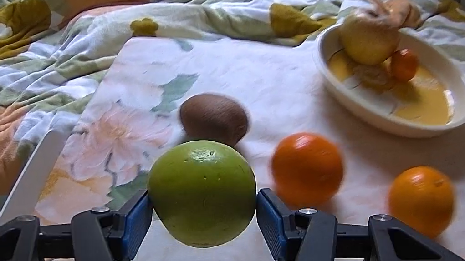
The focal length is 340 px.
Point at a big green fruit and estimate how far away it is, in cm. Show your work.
Position in the image: (200, 183)
Edge pixels: (177, 145), (231, 239)
Apparent span = sqrt((231 - 177)**2 + (239 - 145)**2) = 108 px
Actual span ~ 4.5 cm
Distance from the camera = focal length * actual span / apparent span = 340 * 4.5 / 108 = 14.2 cm
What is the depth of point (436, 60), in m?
0.355
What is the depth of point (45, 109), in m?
0.606
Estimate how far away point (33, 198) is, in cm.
24.0
